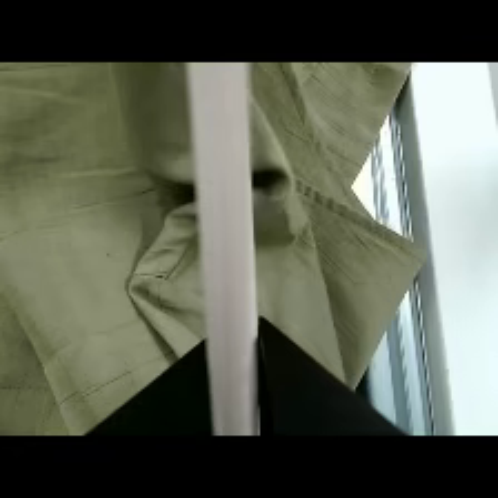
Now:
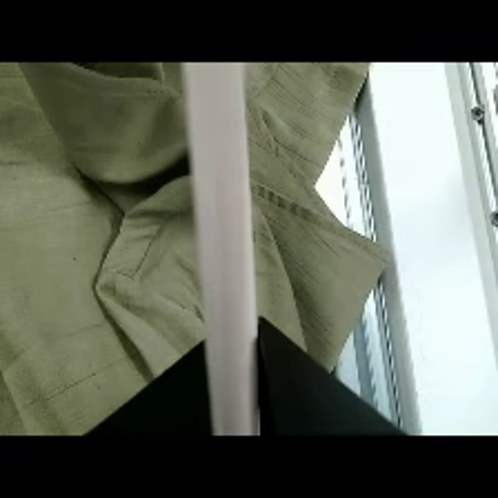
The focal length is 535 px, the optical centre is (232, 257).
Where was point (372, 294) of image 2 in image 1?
[408, 295]
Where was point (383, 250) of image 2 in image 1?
[420, 249]
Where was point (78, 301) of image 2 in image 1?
[115, 299]
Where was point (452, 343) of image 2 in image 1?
[489, 348]
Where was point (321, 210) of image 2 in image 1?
[357, 208]
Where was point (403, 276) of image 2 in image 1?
[440, 279]
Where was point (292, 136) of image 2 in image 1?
[330, 135]
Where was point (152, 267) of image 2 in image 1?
[187, 267]
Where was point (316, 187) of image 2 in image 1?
[353, 187]
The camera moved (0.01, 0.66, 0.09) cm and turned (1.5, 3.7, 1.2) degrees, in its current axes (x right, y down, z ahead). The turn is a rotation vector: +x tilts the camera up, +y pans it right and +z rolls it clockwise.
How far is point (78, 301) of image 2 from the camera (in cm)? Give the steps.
Match in image 1: (115, 299)
Lens distortion: small
Corrected for the turn = (115, 299) rotated by (-1.5, -3.7, -1.2) degrees = (79, 317)
Shift in y = 317 - 301 = 16 px
Pixels from centre = 317 - 257 = 60 px
Depth = (focal length * move down - pixels from centre * move ahead) / shift = (535 * 0.66 - 60 * 0.09) / 16 = (353.1 - 5.4) / 16 = 347.7 / 16 = 21.7 cm
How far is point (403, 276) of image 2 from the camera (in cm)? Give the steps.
Match in image 1: (440, 279)
Lens distortion: small
Corrected for the turn = (440, 279) rotated by (-1.5, -3.7, -1.2) degrees = (402, 288)
Shift in y = 288 - 276 = 12 px
Pixels from centre = 288 - 257 = 31 px
Depth = (focal length * move down - pixels from centre * move ahead) / shift = (535 * 0.66 - 31 * 0.09) / 12 = (353.1 - 2.79) / 12 = 350.31 / 12 = 29.2 cm
